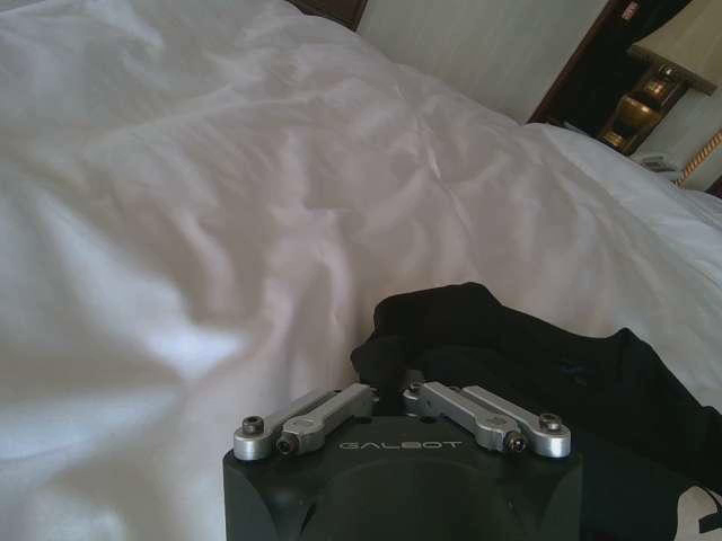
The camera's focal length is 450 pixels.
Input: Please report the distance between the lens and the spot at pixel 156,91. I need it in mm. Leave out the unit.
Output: 411
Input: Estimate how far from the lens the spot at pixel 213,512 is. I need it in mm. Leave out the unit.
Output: 161
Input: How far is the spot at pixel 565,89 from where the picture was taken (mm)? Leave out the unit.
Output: 3172
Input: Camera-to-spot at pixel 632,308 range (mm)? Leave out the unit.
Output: 546
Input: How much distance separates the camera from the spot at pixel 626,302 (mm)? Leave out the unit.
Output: 550
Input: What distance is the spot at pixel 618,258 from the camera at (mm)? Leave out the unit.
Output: 675
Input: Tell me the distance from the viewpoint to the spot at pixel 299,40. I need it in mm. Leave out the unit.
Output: 874
